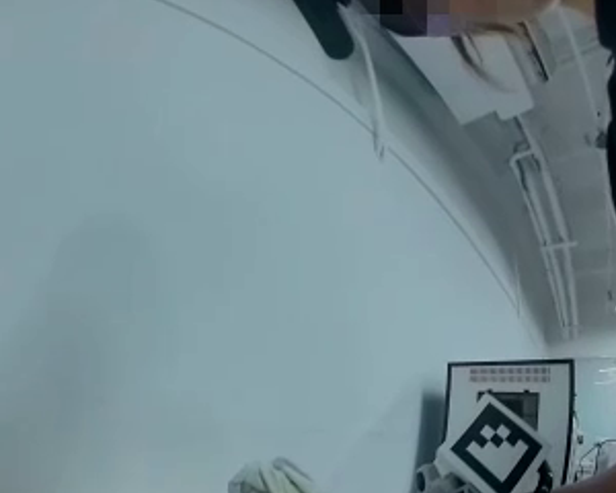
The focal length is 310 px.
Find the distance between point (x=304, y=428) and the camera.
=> 65.4cm
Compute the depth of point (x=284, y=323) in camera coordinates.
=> 70.2cm
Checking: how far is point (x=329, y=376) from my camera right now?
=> 76.0cm
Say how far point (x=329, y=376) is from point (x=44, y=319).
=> 65.8cm
